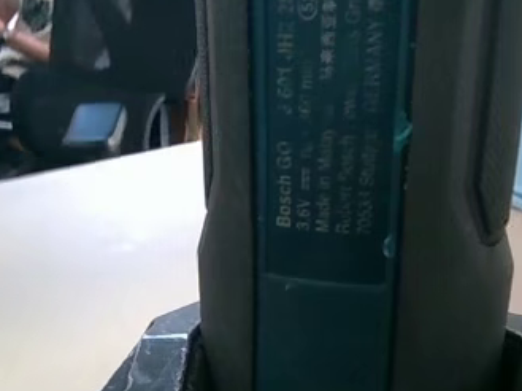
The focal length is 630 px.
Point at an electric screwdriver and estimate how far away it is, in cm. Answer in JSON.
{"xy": [367, 2], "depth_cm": 5.6}
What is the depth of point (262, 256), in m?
0.064
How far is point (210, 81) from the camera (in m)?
0.063
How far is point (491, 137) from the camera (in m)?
0.061
